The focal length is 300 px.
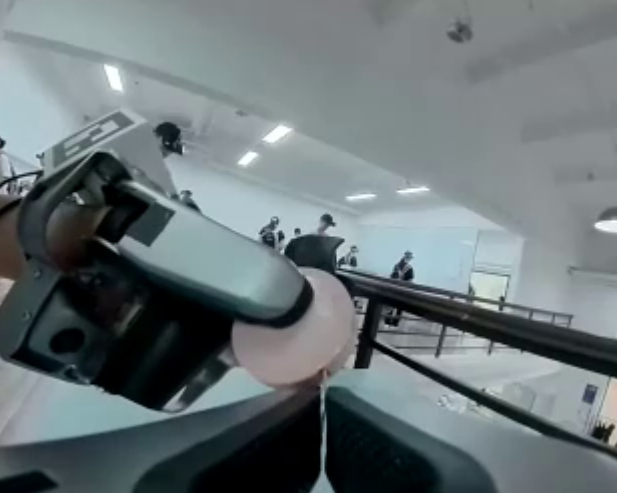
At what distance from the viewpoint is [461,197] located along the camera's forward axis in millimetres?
3818

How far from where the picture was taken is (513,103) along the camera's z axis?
3293 millimetres

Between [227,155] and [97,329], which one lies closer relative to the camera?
[97,329]

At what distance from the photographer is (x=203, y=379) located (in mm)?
153

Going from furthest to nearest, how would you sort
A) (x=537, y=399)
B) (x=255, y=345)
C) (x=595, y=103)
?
(x=537, y=399) → (x=595, y=103) → (x=255, y=345)

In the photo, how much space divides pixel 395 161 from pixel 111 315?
137.31 inches

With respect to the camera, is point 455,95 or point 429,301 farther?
point 455,95

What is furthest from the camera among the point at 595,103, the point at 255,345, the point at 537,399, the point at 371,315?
the point at 537,399

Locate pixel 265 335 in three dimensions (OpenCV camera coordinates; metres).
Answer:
(-0.017, 0.035, 0.117)

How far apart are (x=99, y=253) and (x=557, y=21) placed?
3.71m

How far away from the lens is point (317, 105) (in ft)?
9.13

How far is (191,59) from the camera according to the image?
224.1 cm

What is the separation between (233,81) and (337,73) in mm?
1037

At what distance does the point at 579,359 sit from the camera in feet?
1.63

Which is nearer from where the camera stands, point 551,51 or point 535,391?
point 551,51

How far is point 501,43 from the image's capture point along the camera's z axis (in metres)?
2.48

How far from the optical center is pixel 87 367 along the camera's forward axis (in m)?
0.14

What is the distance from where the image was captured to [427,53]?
2.95 meters

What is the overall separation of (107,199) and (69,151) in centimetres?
5.0

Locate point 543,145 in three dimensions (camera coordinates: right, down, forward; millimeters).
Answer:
(3597, -1547, 3762)

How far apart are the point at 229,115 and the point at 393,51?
12.705ft

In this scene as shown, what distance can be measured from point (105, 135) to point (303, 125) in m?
2.85

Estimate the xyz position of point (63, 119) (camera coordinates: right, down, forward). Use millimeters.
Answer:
(-4859, -2446, 4842)
